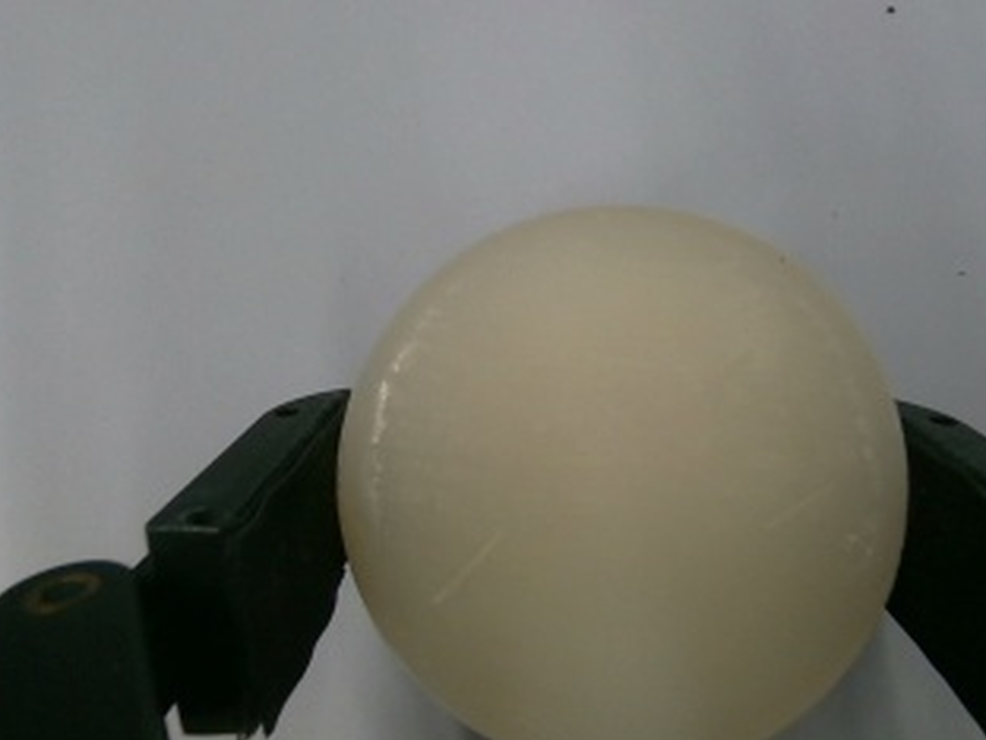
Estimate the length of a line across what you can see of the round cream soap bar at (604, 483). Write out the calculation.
Actual span ≈ 5.4 cm
Edge pixels: (339, 483), (905, 483)
Span in pixels = 905 − 339 = 566 px
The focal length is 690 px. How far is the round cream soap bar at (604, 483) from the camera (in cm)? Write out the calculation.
Distance from the camera = focal length × actual span / span in pixels = 690 × 5.4 / 566 = 6.6 cm
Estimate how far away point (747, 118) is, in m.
0.114
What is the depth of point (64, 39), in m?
0.123
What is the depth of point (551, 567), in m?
0.064
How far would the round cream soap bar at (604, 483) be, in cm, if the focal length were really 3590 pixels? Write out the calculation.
Distance from the camera = focal length × actual span / span in pixels = 3590 × 5.4 / 566 = 34.3 cm
